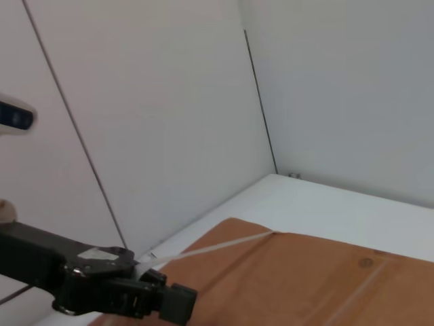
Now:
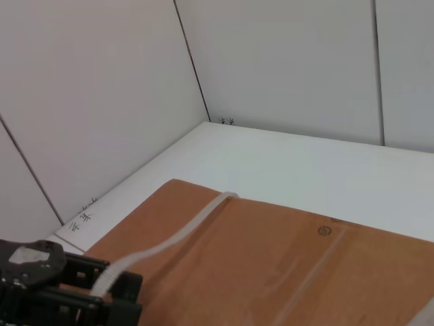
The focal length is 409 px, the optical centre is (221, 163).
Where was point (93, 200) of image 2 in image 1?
[161, 241]
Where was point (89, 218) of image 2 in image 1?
[155, 256]
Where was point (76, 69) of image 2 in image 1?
[159, 120]
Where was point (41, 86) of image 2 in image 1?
[127, 133]
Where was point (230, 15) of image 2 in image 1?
[304, 77]
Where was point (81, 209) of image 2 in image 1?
[148, 248]
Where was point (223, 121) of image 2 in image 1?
[290, 175]
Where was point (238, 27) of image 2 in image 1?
[311, 88]
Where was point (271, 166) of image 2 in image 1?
[337, 224]
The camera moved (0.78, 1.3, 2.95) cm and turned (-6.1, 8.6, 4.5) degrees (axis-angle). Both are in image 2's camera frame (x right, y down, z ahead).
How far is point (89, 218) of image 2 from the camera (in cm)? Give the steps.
Same point in image 1: (155, 256)
Lens distortion: small
Corrected for the turn = (155, 256) rotated by (6.1, -8.6, -4.5) degrees = (98, 221)
Disparity in x = 98 − 89 = 9 px, too small to triangulate
Depth by eye ≈ 80.0 cm
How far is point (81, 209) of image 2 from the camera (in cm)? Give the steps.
Same point in image 1: (148, 248)
Lens distortion: small
Corrected for the turn = (148, 248) rotated by (6.1, -8.6, -4.5) degrees = (90, 214)
Disparity in x = 90 − 81 = 9 px, too small to triangulate
Depth by eye ≈ 83.7 cm
